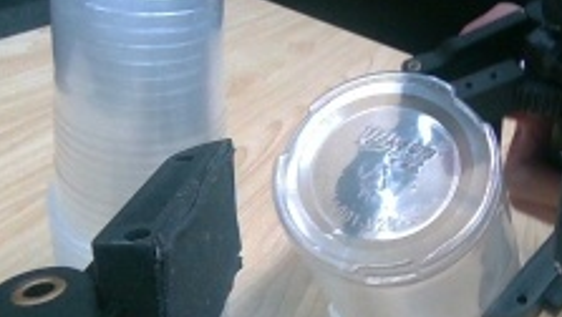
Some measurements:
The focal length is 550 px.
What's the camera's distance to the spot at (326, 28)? ~63.2 centimeters.
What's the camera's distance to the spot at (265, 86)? ~50.1 centimeters.
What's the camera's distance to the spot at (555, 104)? ~19.9 centimeters.
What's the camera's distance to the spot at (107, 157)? ~18.2 centimeters.
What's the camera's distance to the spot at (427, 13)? ~100.7 centimeters.
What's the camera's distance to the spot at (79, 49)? ~16.7 centimeters.
